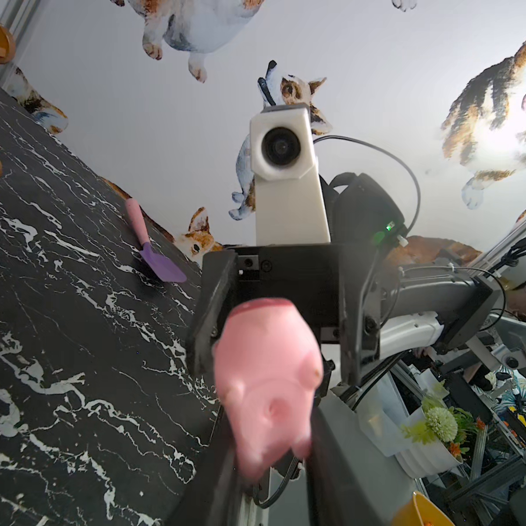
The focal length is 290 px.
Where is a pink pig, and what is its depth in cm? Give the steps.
Location: (268, 362)
Endpoints: (220, 400), (321, 371)
Apparent size = √((321 - 220)² + (400 - 371)²) = 105 px
Actual size ≈ 2.5 cm
Depth = focal length × actual size / apparent size = 290 × 2.5 / 105 = 6.9 cm
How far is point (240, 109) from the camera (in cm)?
62.5
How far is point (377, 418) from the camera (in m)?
0.67
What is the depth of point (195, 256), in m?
0.71
